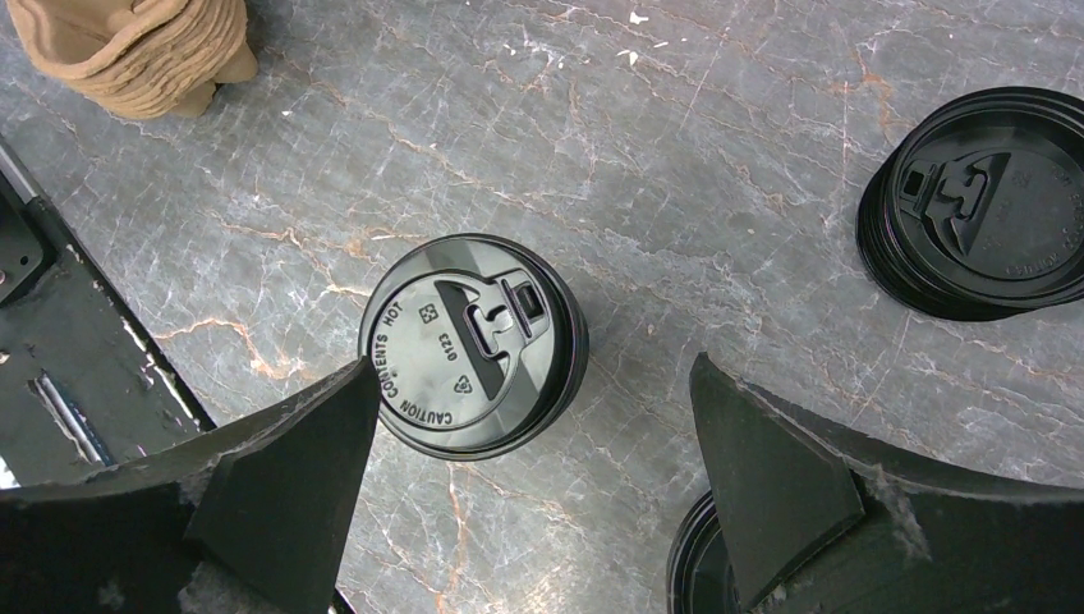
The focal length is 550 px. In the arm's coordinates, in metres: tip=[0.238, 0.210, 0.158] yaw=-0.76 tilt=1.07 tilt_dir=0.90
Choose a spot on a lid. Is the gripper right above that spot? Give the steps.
Lid: pixel (472, 339)
Going straight down, the gripper lands at: (556, 378)
Error right in the image: about -0.030 m
Error up in the image: about 0.014 m
Image right, in the arm's axes = (cos(yaw), sin(yaw)) = (cos(-0.76), sin(-0.76)) = (0.725, -0.689)
Image up, in the arm's axes = (-sin(yaw), cos(yaw)) = (0.689, 0.725)
Move = error right * image right + error up * image up = -0.030 * (0.725, -0.689) + 0.014 * (0.689, 0.725) = (-0.012, 0.031) m
Goal = tip + move = (0.238, 0.210) + (-0.012, 0.031) = (0.226, 0.241) m
Length of the move = sqrt((-0.012)^2 + 0.031^2) = 0.033 m
Lined up (within 0.02 m)? 0.033 >= 0.02, so no
